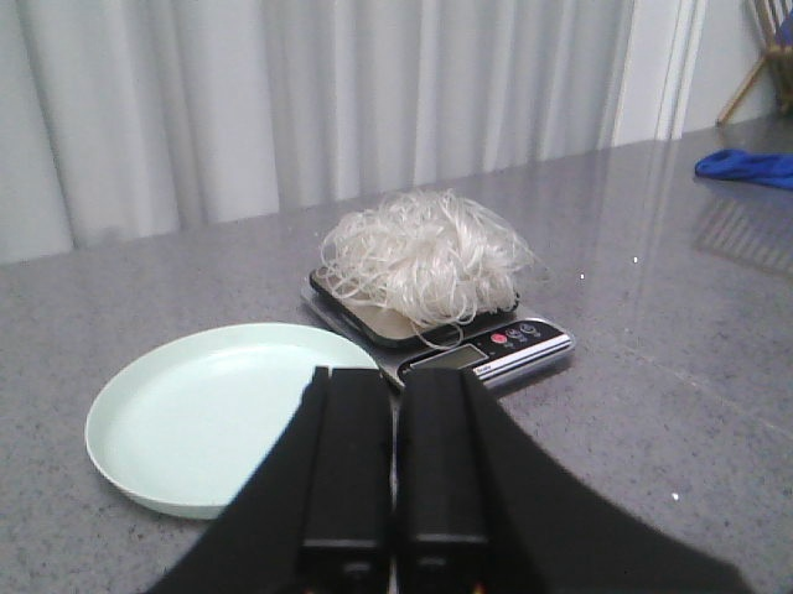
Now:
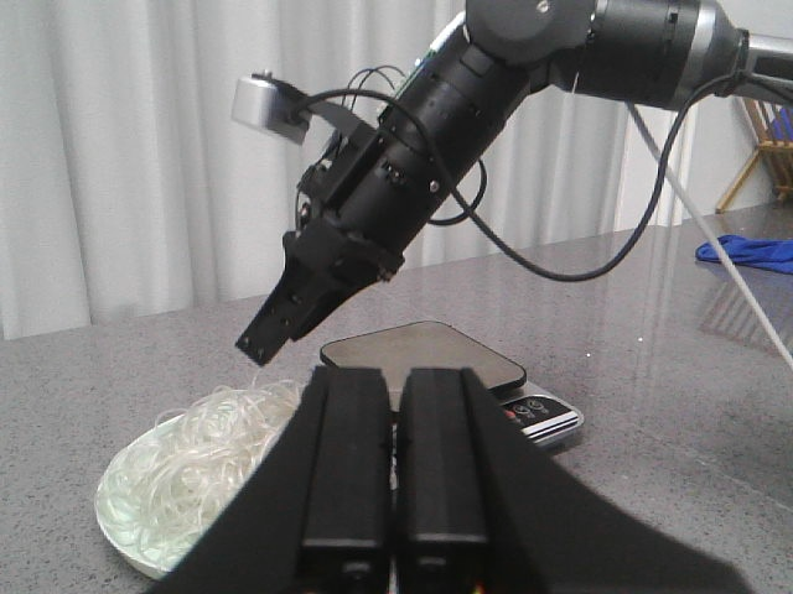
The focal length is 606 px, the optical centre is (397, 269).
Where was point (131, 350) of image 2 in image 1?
[117, 276]
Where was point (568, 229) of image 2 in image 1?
[565, 144]
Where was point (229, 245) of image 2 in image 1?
[213, 165]
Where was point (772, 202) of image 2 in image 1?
[775, 113]
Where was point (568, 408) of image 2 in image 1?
[560, 332]
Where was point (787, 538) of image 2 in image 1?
[775, 459]
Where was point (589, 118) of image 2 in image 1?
[591, 18]
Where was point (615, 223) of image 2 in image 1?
[613, 137]
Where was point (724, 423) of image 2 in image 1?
[716, 344]
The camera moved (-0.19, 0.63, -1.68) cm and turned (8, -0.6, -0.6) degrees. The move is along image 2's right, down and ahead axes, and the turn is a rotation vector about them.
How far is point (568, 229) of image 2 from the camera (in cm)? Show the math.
Same point in image 1: (565, 144)
Lens distortion: small
Corrected for the turn = (565, 144) rotated by (-8, 0.6, 0.6) degrees = (570, 232)
Parallax in y = 232 - 229 = 3 px, too small to triangulate
Depth by eye ≈ 110.2 cm
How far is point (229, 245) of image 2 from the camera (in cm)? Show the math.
Same point in image 1: (213, 165)
Lens distortion: small
Corrected for the turn = (213, 165) rotated by (-8, 0.6, 0.6) degrees = (223, 249)
Parallax in x = 223 - 229 = -6 px, too small to triangulate
Depth by eye ≈ 77.3 cm
